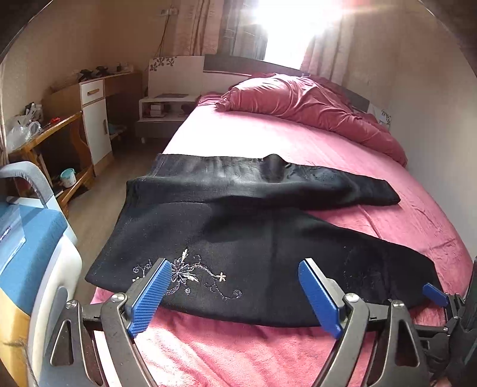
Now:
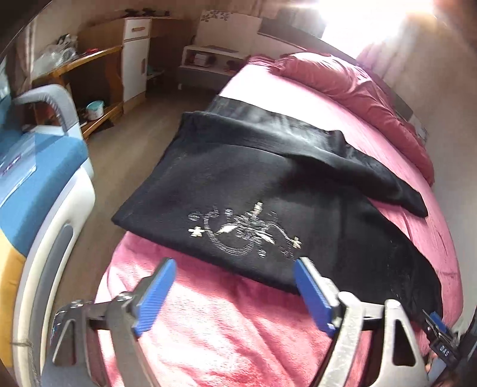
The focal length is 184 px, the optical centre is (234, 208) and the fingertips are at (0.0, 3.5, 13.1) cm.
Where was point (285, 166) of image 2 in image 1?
[207, 212]
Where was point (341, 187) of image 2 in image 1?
[273, 212]
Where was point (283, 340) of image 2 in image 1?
[219, 360]
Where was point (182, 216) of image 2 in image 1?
[130, 270]
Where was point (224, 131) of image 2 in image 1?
[158, 191]
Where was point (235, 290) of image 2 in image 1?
[172, 322]
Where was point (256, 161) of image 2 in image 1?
[183, 214]
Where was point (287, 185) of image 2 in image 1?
[212, 227]
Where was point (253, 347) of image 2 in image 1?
[191, 365]
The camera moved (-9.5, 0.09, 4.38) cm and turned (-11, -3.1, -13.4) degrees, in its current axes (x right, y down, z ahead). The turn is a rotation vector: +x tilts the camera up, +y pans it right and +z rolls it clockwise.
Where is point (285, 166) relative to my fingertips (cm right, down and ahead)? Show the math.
Match in image 1: (207, 212)
Lens distortion: small
Without the rotation = (207, 212) rotated by (11, 3.1, 13.4) degrees = (221, 171)
Shift in x = 221 - 285 = -64 px
Pixels from centre = 221 - 234 = -13 px
Depth = (focal length · move right - pixels from centre · move ahead) / shift = (184 · (-9.5) - (-13) · 4.38) / (-64) = (-1748 - (-56.94)) / (-64) = -1691.06 / (-64) = 26.4 cm
Right of the camera ≈ 7.7 cm
Down from the camera ≈ -6.3 cm
From the fingertips = (right, down, depth) - fingertips = (7.7, -6.3, 26.4) - (0.0, 3.5, 13.1) = (7.7, -9.8, 13.3) cm
Between the fingers? no
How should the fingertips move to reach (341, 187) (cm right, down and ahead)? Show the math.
Match in image 1: (273, 212)
Lens distortion: too large to triangulate
Depth ≈ 28.2 cm
Right of the camera ≈ 18.9 cm
Down from the camera ≈ -3.5 cm
From the fingertips = (right, down, depth) - fingertips = (18.9, -3.5, 28.2) - (0.0, 3.5, 13.1) = (18.9, -7.0, 15.1) cm
Between the fingers? no
